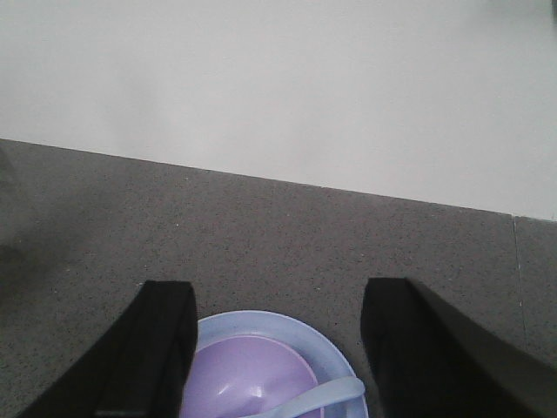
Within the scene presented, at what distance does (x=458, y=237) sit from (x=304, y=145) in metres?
0.26

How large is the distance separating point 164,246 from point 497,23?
19.59 inches

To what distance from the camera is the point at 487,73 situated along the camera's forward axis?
0.52 m

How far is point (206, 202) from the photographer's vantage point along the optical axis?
0.67m

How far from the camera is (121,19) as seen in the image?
65.6 centimetres

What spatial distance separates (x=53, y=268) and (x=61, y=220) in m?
0.11

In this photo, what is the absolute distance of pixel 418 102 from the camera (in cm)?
56.3

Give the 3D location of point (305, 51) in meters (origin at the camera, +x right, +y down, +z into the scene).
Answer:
(0.038, -0.194, 0.580)

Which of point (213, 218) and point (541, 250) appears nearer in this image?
point (541, 250)

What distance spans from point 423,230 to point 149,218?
401mm

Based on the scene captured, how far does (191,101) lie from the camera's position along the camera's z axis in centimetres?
69.1

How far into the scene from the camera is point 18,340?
1.563 ft

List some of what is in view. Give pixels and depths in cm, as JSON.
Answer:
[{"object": "bowl", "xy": [248, 380], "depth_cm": 39.3}, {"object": "plate", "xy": [260, 325], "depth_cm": 44.5}, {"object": "spoon", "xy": [325, 394], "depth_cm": 32.7}]

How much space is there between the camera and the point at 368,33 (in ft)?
1.77

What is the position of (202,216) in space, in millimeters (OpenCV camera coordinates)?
(-113, 33, 645)

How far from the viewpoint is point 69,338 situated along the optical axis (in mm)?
476

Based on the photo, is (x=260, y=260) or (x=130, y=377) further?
(x=260, y=260)

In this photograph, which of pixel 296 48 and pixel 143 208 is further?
pixel 143 208
